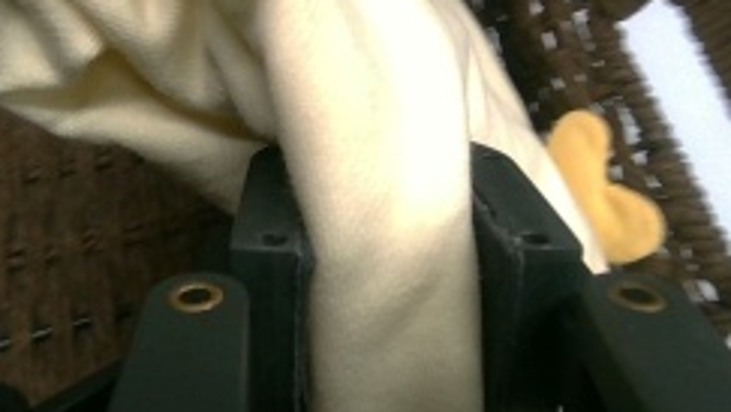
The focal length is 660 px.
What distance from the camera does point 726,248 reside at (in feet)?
0.61

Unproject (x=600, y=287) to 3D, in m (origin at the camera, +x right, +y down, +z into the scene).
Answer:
(0.026, 0.009, 0.077)

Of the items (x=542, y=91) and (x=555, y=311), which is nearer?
(x=555, y=311)

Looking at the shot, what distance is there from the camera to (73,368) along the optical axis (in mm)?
177

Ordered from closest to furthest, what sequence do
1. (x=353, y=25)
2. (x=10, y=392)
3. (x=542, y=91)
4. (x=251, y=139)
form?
(x=10, y=392)
(x=353, y=25)
(x=251, y=139)
(x=542, y=91)

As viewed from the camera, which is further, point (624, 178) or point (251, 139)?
point (624, 178)

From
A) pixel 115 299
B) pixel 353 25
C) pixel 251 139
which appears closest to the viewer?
pixel 353 25

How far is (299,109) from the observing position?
7.8cm

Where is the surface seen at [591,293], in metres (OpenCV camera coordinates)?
(0.025, 0.010, 0.076)

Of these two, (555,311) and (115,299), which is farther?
(115,299)

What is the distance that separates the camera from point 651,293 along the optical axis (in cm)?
7.7

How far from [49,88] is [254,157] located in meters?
0.03

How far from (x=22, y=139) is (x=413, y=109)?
15.4 cm

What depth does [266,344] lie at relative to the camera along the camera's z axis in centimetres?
7.8

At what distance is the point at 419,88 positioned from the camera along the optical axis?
86 mm

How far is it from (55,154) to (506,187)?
0.501ft

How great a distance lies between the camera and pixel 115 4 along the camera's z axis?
8.0 cm

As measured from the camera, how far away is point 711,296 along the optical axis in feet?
0.62

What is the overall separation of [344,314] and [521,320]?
0.02 m

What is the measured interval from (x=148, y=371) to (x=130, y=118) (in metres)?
0.05

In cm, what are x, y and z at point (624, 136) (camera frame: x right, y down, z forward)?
(7.7, -2.1, 20.2)

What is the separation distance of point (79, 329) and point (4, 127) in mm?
67

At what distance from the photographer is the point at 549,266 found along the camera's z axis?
78mm
